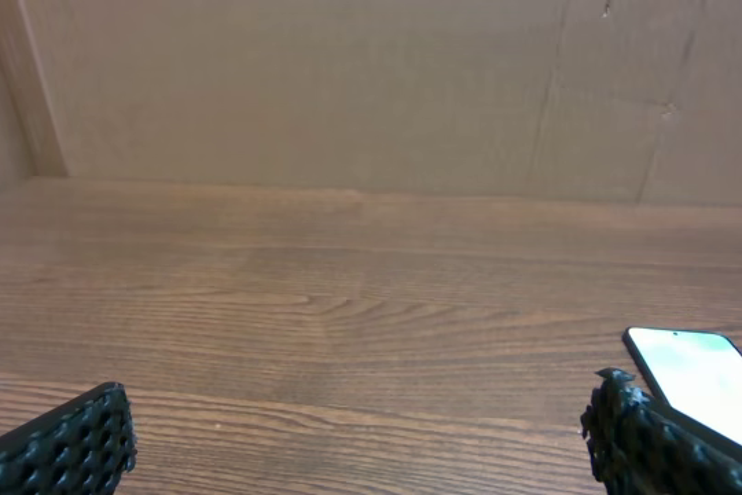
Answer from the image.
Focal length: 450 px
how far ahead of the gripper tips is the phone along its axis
0.168 meters

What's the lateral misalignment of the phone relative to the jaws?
right by 0.248 meters

